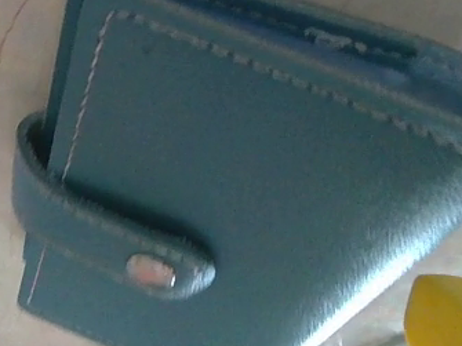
Current distance from fingertips to the teal wallet? (Unit: inches)
about 1.2 inches
